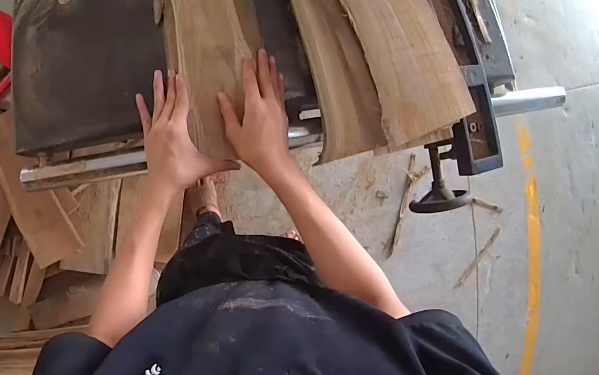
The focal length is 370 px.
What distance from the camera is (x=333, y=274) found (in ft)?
1.519

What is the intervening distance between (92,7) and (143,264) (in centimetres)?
45.2

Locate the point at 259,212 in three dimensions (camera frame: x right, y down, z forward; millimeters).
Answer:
(-155, 97, 1429)

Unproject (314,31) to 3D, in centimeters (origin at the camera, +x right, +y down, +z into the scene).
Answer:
(3.1, -23.9, 53.5)

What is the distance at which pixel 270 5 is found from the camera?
0.559m

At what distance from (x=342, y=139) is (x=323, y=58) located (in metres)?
0.127

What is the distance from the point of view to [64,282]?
1.212 metres

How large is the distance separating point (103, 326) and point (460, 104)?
23.74 inches

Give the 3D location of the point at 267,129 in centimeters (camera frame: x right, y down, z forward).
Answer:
(-4.4, -7.9, 49.7)

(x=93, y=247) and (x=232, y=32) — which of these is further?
(x=93, y=247)

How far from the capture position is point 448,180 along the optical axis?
164.3 cm

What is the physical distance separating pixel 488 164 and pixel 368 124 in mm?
266

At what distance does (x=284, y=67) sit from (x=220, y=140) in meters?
0.161

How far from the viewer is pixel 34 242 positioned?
3.438 ft

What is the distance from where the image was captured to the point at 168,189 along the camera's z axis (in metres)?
0.466

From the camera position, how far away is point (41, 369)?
257 mm

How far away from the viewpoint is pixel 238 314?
1.170 feet

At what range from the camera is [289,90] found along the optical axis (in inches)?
22.93

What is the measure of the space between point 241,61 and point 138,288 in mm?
365
